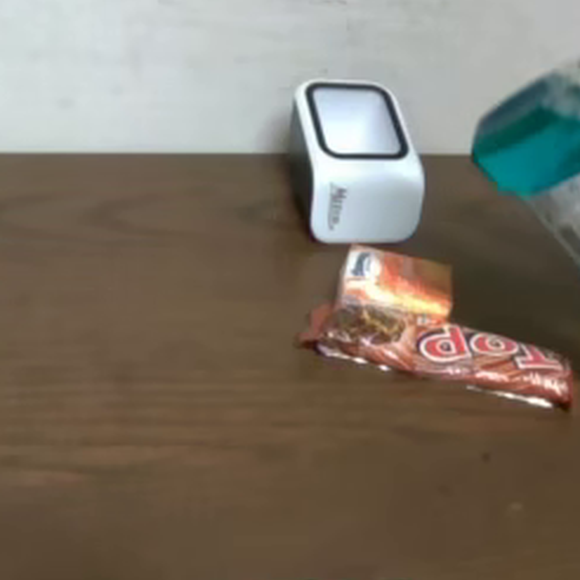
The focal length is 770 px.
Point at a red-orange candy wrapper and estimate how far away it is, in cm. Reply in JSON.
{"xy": [390, 338], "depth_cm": 48.3}
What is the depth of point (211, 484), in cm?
38.8
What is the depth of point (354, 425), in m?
0.436
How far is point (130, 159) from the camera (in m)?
0.651
